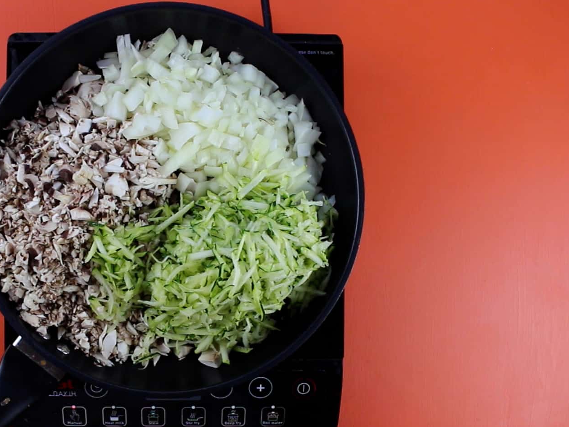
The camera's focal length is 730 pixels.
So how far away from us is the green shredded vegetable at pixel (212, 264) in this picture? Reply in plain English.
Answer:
Estimated at 46.8 cm.
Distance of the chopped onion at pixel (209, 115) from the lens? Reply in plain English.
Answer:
Roughly 48.3 cm from the viewpoint.
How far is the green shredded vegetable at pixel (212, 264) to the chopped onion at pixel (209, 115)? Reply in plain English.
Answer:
The distance is about 9.9 cm.
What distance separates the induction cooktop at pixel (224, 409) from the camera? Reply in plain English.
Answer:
Around 54.8 cm.
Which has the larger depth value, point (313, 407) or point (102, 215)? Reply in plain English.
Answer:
Point (313, 407) is further away.
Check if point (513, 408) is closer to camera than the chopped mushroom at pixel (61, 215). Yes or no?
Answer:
no
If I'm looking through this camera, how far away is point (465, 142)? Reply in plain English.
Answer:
I'd estimate 59.0 cm.
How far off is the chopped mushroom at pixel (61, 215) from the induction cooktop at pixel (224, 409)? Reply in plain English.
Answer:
The distance is about 19.9 cm.
